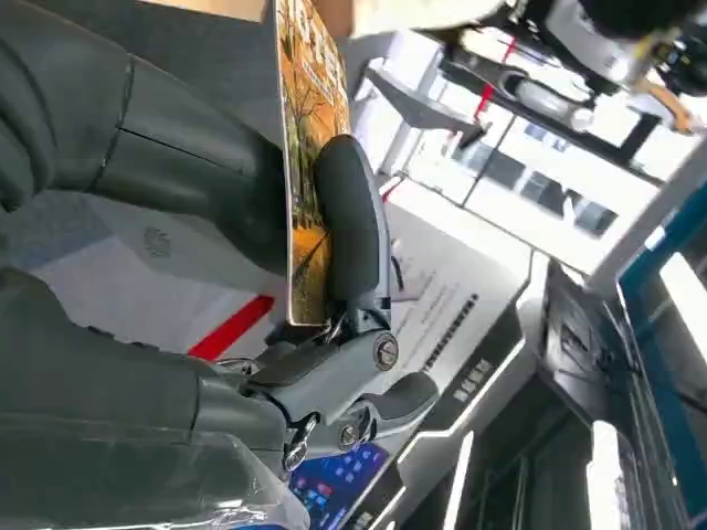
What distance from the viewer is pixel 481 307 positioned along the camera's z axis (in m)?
5.22

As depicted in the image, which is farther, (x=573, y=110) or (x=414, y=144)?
(x=414, y=144)

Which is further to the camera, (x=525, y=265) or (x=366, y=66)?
(x=525, y=265)

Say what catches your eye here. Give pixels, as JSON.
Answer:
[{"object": "flat printed card", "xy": [309, 166]}]

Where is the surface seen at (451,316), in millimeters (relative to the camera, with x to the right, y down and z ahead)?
(1078, 572, 5340)

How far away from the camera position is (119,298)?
2.12 metres

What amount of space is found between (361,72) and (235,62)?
5.202 feet

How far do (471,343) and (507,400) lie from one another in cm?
82.3

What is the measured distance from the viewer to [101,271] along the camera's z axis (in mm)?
1894

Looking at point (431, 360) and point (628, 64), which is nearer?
point (628, 64)

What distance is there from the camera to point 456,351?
17.912 feet

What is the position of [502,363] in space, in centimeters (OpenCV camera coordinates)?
(164.5, 110.1, 534.9)

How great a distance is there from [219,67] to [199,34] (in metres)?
0.21

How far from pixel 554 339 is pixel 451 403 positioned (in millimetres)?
3256

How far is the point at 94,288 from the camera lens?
6.279 feet

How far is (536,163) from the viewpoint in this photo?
17.102 feet

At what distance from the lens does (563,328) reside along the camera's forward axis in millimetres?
2857

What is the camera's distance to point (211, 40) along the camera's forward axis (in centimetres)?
181.1
